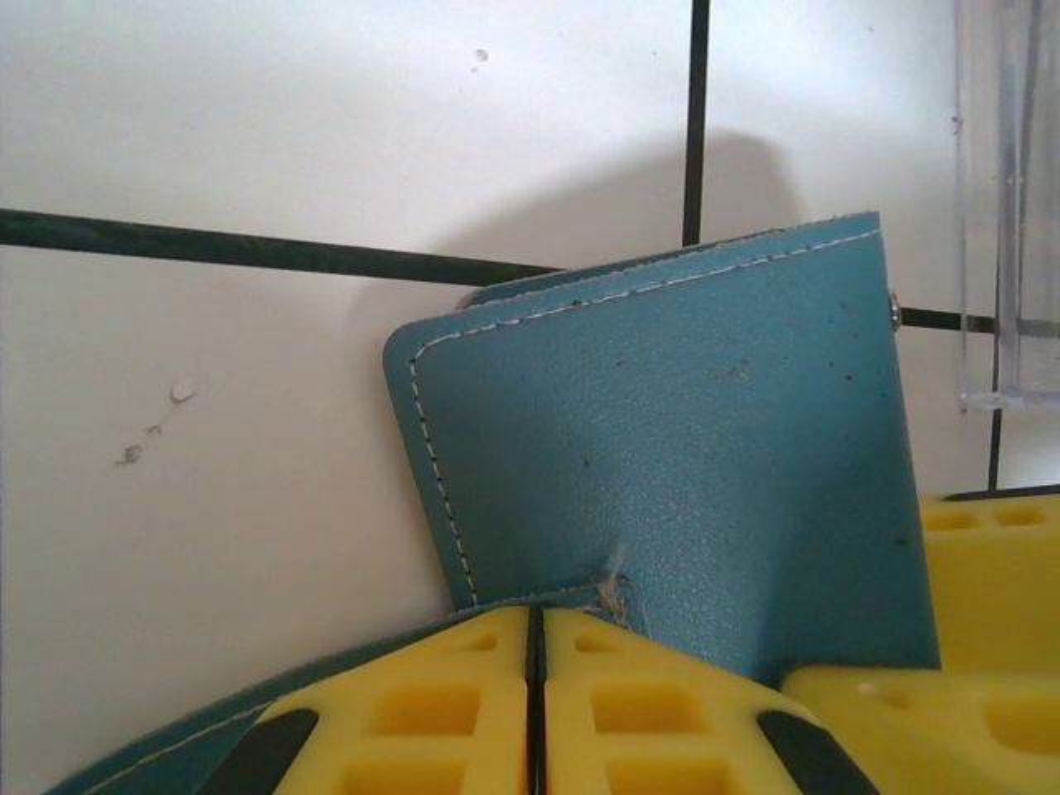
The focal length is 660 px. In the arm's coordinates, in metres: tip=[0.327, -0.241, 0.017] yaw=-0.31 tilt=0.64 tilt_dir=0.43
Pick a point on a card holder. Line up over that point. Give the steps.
Card holder: pixel (698, 431)
Going straight down, the gripper lands at: (504, 616)
Offset right in the image ≈ 0.019 m
Offset up in the image ≈ 0.029 m
Image right, in the arm's axes = (cos(yaw), sin(yaw)) = (cos(-0.31), sin(-0.31)) = (0.952, -0.305)
Image up, in the arm's axes = (-sin(yaw), cos(yaw)) = (0.305, 0.952)
Move = offset right · image right + offset up · image up = 0.019 · (0.952, -0.305) + 0.029 · (0.305, 0.952) = (0.027, 0.022) m
New position = tip + move = (0.327, -0.241) + (0.027, 0.022) = (0.354, -0.219) m
Distance to move = √(0.027² + 0.022²) = 0.035 m
Lined up before the move (within 0.02 m)? 0.035 ≥ 0.02, so no
